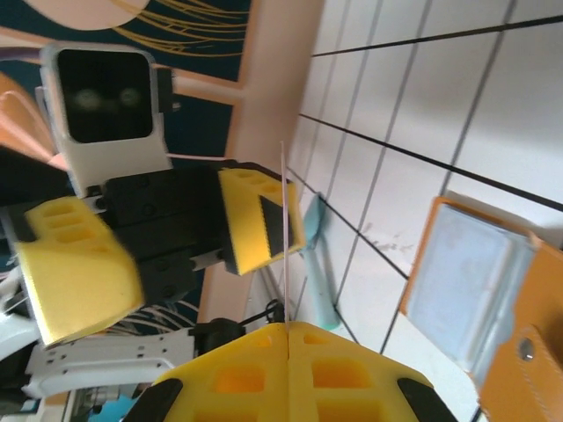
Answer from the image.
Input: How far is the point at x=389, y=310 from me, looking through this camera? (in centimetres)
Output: Estimated at 32.1 centimetres.
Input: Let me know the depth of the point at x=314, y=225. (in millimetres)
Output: Estimated at 459 millimetres.
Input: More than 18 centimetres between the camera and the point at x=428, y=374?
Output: Yes.
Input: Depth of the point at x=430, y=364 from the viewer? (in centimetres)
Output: The camera is 26.3 centimetres from the point at x=430, y=364.
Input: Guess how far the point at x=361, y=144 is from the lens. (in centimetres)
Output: Maybe 40.6 centimetres.
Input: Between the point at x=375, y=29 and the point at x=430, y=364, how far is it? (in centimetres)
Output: Around 35.9 centimetres.
